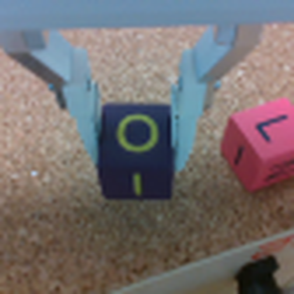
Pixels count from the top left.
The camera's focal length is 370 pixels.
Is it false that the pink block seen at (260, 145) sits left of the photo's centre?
Yes.
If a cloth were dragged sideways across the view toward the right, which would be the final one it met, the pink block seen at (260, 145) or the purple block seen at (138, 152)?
The pink block.
